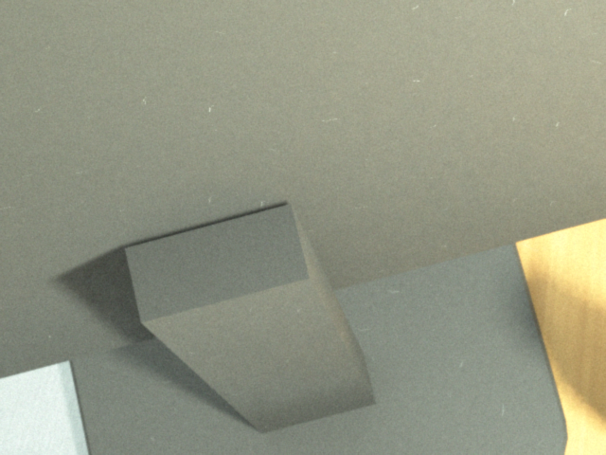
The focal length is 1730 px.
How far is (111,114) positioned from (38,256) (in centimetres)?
11.5

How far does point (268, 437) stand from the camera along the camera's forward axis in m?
0.803

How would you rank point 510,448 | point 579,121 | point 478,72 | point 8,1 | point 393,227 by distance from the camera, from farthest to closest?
point 510,448
point 393,227
point 579,121
point 478,72
point 8,1

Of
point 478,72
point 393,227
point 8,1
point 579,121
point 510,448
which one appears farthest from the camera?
point 510,448

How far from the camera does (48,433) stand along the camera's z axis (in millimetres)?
826

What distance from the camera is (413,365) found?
80.3 centimetres

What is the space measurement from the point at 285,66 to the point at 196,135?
44 mm

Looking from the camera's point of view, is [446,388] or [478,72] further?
[446,388]

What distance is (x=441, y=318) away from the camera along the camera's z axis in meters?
0.807

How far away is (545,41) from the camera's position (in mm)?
465

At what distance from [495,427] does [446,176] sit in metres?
0.254

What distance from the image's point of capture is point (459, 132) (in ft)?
1.718

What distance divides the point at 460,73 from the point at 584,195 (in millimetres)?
174

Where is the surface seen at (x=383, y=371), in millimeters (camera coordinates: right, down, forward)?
(38, 67, 804)

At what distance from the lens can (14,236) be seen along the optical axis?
1.695 ft

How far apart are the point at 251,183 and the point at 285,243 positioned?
0.031 metres

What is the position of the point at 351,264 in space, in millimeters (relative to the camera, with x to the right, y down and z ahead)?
(18, 14, 649)

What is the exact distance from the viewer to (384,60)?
44.9cm

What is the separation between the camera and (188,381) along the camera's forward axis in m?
0.814

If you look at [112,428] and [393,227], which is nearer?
[393,227]

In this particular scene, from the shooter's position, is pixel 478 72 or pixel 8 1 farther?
pixel 478 72

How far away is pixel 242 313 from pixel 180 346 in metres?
0.035

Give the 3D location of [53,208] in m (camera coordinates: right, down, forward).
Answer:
(-0.072, -0.006, 0.500)
